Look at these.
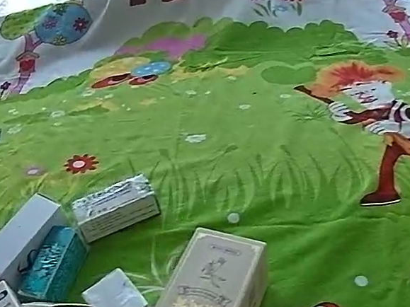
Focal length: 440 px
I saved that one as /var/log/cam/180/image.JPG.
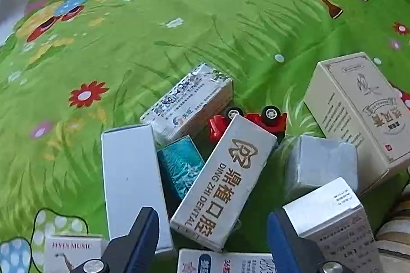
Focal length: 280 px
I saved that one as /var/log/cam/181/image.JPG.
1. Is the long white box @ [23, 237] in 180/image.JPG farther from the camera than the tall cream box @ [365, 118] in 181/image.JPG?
yes
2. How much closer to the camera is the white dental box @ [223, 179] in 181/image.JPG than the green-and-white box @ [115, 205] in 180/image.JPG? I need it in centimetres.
21.7 cm
